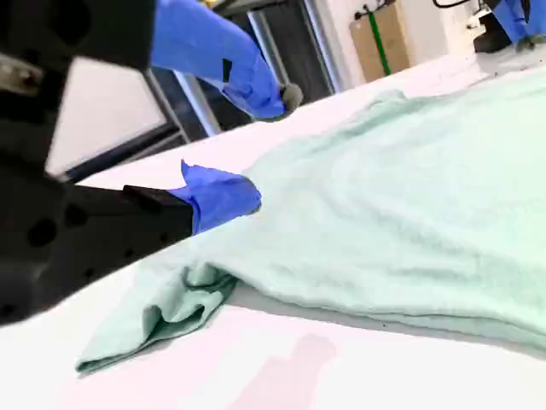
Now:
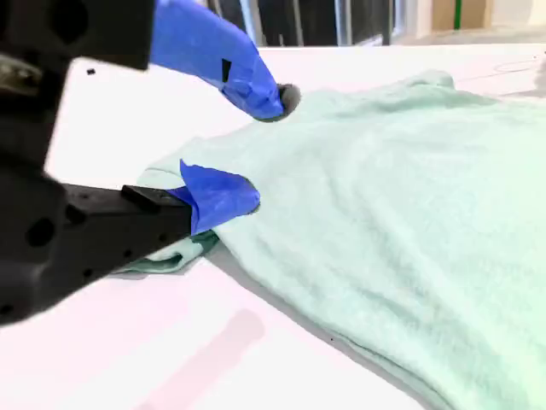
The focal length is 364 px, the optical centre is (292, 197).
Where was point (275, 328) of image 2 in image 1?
[322, 337]
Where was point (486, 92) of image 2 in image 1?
[436, 96]
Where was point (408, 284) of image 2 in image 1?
[438, 250]
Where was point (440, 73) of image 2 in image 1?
[392, 92]
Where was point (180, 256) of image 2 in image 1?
[202, 308]
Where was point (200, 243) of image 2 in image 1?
[219, 290]
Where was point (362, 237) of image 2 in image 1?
[375, 230]
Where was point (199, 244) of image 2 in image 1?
[218, 292]
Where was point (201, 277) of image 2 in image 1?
[230, 319]
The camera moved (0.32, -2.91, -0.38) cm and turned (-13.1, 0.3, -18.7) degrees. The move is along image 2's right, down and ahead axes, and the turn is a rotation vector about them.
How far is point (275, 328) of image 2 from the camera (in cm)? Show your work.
In image 1: (322, 337)
Lens distortion: too large to triangulate
Depth by eye: about 13.1 cm
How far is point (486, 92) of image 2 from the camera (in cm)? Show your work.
In image 1: (436, 96)
Lens distortion: too large to triangulate
Depth by eye: about 30.5 cm
